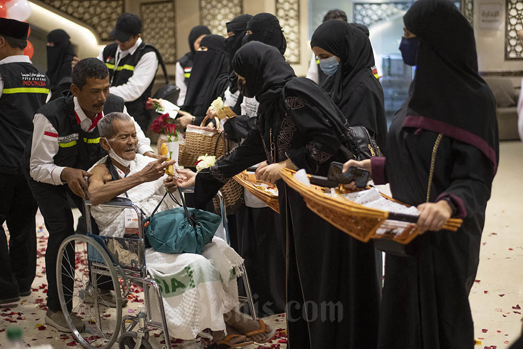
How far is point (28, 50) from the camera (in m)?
5.264
